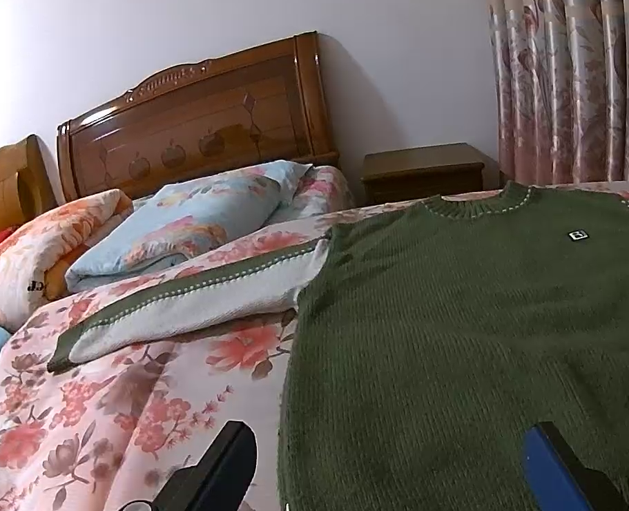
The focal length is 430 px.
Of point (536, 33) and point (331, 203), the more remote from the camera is point (331, 203).
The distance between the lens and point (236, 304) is 0.43 metres.
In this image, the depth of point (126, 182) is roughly 1.95 metres.
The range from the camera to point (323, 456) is 0.23 metres.
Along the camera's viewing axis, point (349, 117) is 1.83 metres out.
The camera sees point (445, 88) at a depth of 1.69 metres.
